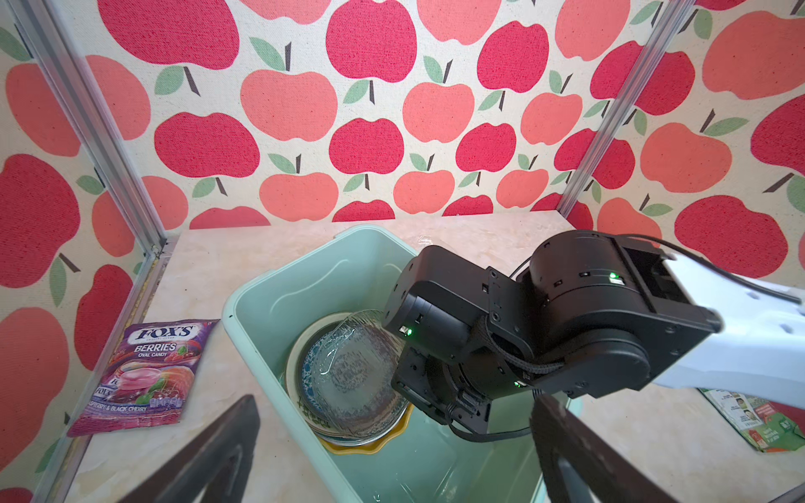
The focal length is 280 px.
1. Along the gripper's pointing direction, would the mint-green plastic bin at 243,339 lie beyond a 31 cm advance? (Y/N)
N
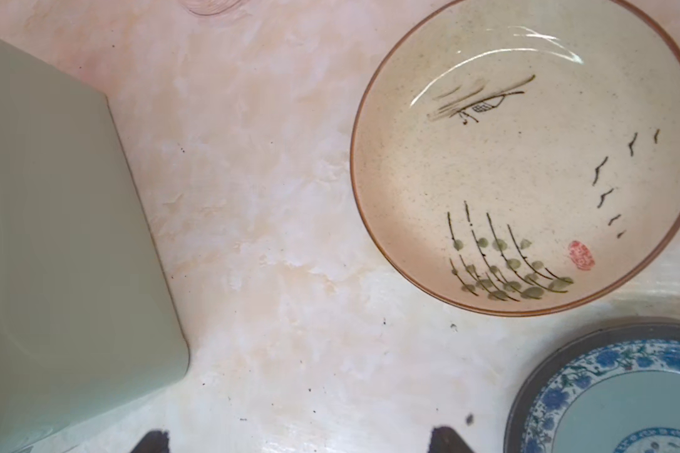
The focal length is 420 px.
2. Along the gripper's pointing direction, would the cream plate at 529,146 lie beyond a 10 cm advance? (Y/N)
Y
